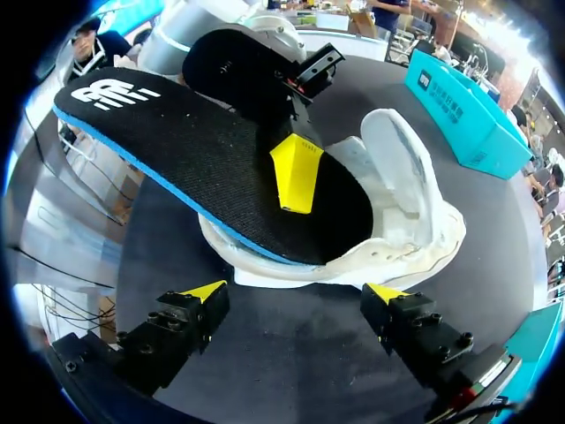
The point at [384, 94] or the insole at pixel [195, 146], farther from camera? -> That's the point at [384, 94].
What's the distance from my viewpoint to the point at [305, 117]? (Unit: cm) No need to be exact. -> Close to 11 cm.
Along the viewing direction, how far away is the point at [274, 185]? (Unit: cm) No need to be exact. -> Roughly 10 cm from the viewpoint.
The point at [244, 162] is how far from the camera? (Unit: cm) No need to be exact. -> I'd say 9 cm.
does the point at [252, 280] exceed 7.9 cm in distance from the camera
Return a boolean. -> True
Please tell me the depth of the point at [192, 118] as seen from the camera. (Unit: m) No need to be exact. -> Estimated at 0.07 m.
